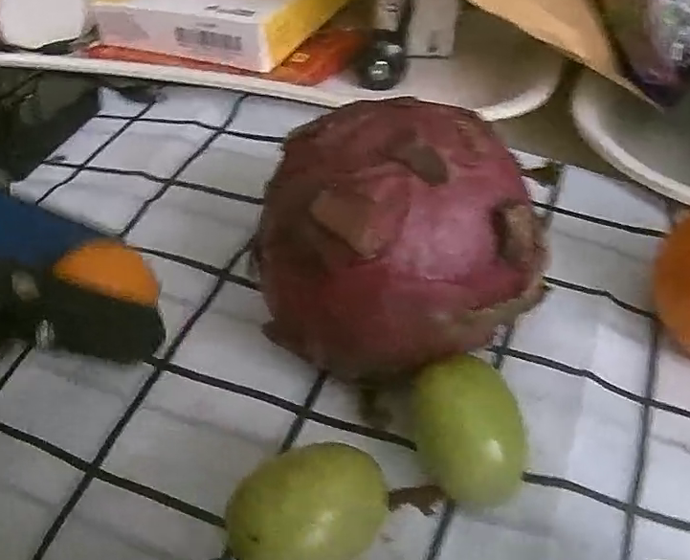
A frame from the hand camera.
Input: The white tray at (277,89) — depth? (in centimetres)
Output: I'd say 29.6 centimetres.
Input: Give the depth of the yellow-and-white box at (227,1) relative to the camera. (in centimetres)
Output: The camera is 32.6 centimetres from the yellow-and-white box at (227,1).
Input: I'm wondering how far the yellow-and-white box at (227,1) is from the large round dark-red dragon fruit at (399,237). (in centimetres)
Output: It comes to 22.0 centimetres.
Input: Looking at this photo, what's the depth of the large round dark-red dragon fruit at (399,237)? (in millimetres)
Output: Close to 159 millimetres.
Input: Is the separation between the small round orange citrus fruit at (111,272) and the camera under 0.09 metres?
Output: no
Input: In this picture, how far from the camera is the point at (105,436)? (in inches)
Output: Around 7.5 inches.
